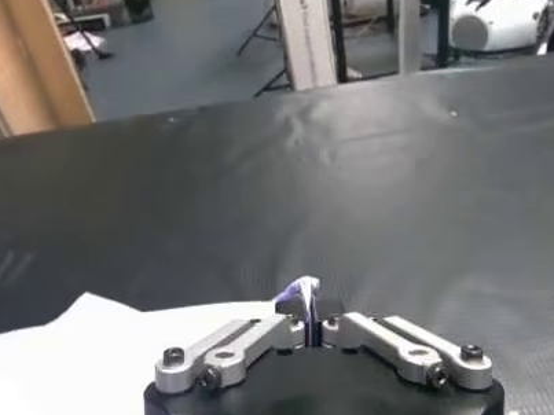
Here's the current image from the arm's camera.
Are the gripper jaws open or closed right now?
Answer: They're closed on a bit of white and purple material.
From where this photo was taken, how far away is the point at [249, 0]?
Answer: approximately 4.62 metres
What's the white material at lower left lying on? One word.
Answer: Table
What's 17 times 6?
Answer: It's 102.
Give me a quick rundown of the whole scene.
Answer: Silver gripper linkages on a black base show at the bottom, with some very bright white material at lower left. Past a wide dark area in the middle there's a grey floor with thin black stand legs, a pale post and some rounded white equipment.
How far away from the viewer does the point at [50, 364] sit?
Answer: approximately 0.26 metres
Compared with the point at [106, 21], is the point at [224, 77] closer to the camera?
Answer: yes
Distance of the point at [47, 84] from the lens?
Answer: approximately 2.19 metres
